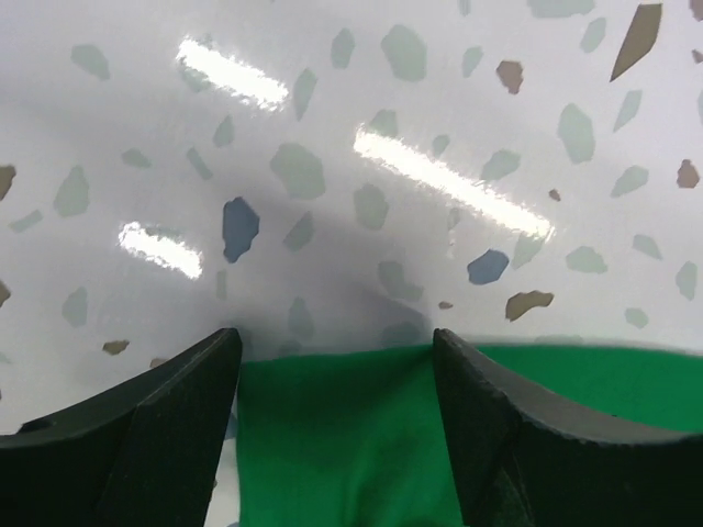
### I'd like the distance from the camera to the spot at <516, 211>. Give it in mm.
152

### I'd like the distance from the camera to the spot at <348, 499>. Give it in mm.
169

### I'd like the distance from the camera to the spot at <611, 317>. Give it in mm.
166

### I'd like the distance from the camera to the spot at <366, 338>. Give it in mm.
157

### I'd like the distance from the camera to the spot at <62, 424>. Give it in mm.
71

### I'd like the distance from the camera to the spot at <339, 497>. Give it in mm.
169

